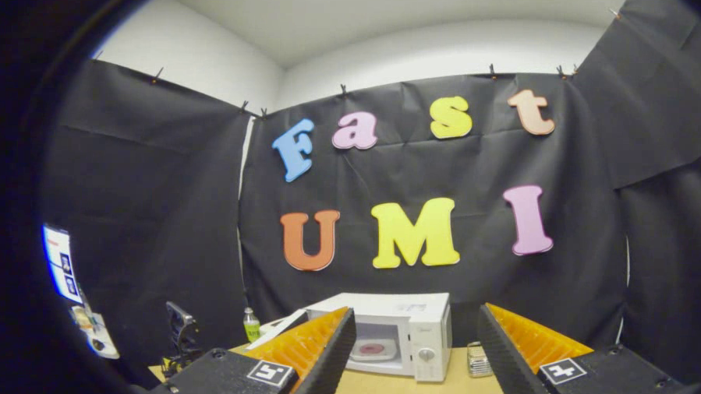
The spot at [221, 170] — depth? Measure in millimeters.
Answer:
1312 millimeters
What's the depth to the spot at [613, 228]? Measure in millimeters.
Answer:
598 millimeters
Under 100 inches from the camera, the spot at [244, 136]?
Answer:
yes
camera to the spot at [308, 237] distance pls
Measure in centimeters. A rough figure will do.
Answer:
111 centimeters
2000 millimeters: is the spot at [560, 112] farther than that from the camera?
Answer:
no
